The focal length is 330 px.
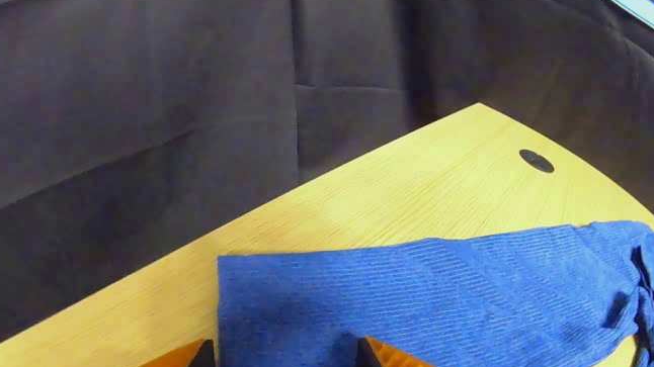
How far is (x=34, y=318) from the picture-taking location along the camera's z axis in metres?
0.404

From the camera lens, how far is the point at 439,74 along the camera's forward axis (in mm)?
575

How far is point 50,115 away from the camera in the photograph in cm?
34.5

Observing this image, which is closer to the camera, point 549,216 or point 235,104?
point 549,216

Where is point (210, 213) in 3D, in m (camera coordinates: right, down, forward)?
(-0.230, 0.064, 0.605)

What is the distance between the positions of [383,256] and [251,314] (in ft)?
0.312

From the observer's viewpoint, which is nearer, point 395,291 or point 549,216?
point 395,291

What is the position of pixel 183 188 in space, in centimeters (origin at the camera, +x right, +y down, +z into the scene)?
(-25.9, 0.4, 54.9)

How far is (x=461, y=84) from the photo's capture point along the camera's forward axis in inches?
21.74

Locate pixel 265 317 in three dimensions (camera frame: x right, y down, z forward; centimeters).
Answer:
(-3.2, 8.1, 15.7)

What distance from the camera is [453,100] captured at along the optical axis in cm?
58.7

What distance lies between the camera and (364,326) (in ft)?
0.525

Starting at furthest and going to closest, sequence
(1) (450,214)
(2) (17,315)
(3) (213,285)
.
(2) (17,315) → (1) (450,214) → (3) (213,285)

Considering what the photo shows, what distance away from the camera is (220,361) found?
0.130 meters

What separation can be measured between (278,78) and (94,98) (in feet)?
1.059

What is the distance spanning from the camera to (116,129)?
429 mm

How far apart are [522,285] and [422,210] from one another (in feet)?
0.339

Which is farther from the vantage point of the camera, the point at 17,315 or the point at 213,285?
the point at 17,315

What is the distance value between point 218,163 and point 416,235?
1.455 ft

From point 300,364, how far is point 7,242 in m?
0.564

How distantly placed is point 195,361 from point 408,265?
14.6cm

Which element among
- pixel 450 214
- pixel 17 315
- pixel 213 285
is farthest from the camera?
pixel 17 315

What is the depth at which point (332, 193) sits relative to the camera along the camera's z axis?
0.255 metres
